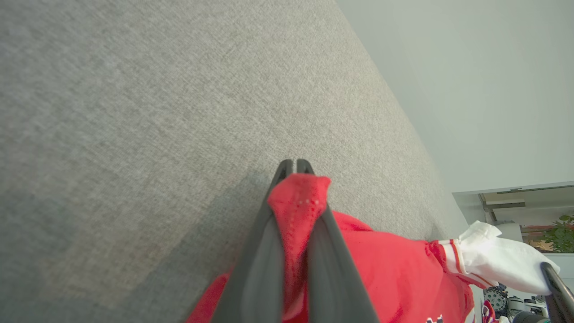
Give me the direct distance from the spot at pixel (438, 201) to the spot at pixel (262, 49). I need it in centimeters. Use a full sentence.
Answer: The estimated distance from the spot at pixel (262, 49) to the spot at pixel (438, 201) is 33.3 centimetres.
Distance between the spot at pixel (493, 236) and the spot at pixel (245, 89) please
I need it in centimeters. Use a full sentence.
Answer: The estimated distance from the spot at pixel (245, 89) to the spot at pixel (493, 236) is 31.0 centimetres.
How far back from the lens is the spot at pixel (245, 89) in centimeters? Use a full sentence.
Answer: The camera's distance to the spot at pixel (245, 89) comes out to 11.7 centimetres.
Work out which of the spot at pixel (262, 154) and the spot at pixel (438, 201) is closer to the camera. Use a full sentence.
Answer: In the comparison between the spot at pixel (262, 154) and the spot at pixel (438, 201), the closer to the camera is the spot at pixel (262, 154).
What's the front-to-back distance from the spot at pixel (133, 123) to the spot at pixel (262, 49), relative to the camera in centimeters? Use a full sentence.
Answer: Relative to the spot at pixel (133, 123), the spot at pixel (262, 49) is further back by 5.0 centimetres.
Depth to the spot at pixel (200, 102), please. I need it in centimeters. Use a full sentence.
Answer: Measured from the camera, the spot at pixel (200, 102) is 10.0 centimetres away.
